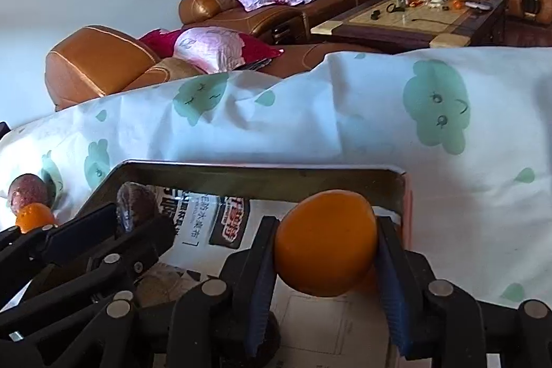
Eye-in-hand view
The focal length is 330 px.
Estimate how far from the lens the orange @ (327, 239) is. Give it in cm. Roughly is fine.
10 cm

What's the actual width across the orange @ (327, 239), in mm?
34 mm

